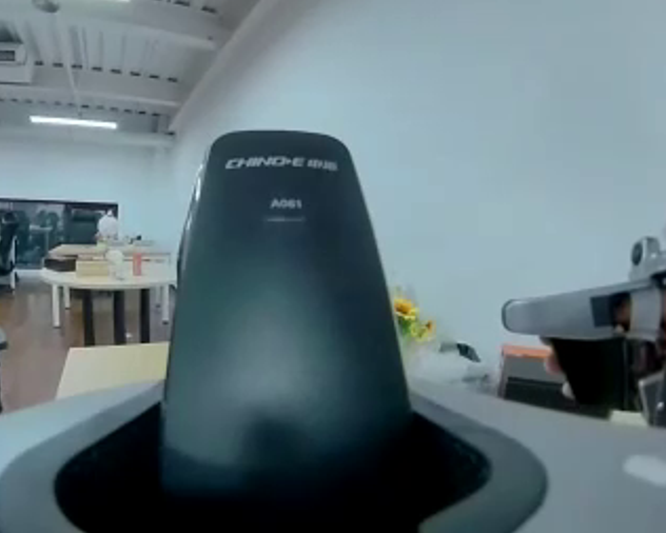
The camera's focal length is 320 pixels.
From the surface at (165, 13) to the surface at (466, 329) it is 3.0m.
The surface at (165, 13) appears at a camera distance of 1.9m.
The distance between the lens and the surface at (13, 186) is 2.8m.
